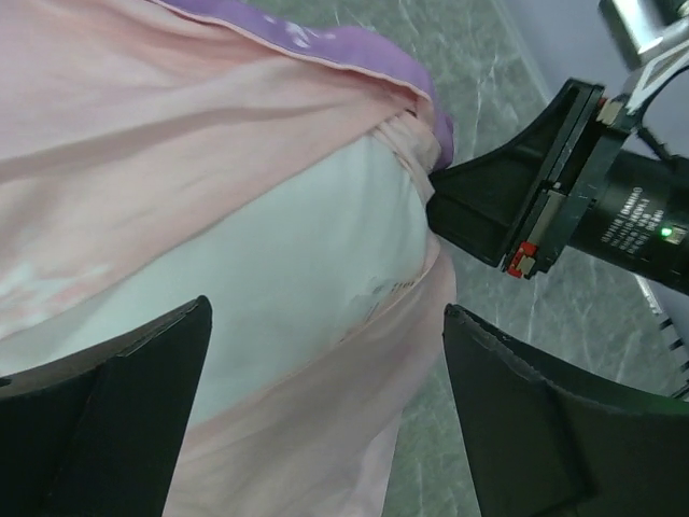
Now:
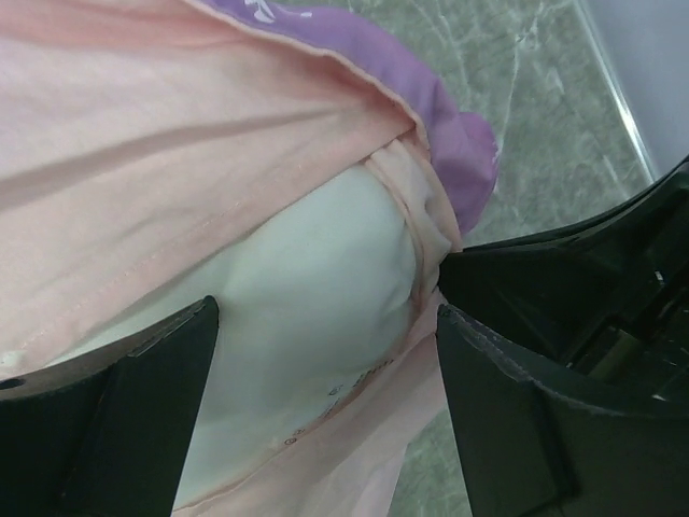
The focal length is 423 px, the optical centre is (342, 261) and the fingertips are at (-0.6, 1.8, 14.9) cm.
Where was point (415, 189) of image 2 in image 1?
[414, 150]
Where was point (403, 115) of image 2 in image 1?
[407, 96]
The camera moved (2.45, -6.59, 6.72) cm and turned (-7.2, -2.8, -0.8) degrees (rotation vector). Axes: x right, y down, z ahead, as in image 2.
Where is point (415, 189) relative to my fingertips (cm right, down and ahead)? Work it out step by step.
Same point in image 1: (414, 150)
Lens distortion: small
With the camera's turn undone = (414, 150) rotated by (7.2, 2.8, 0.8) degrees = (441, 91)
Parallax in y = 91 - 189 = -98 px
Pixels from centre = 91 - 261 = -170 px
Depth = (focal length · move down - pixels from centre · move ahead) / parallax = (423 · (-6.59) - (-170) · 6.72) / (-98) = (-2787.57 - (-1142.4)) / (-98) = -1645.17 / (-98) = 16.8 cm
Right of the camera = (x - centre x) · depth / focal length = (415 - 342) · 16.8 / 423 = 2.9 cm
Down from the camera = (y - centre y) · depth / focal length = (189 - 261) · 16.8 / 423 = -2.9 cm
Offset = (right, down, depth) - fingertips = (2.9, -2.9, 16.8) - (-0.6, 1.8, 14.9) = (3.5, -4.7, 1.9) cm
Would closing now pinch that exact spot? no
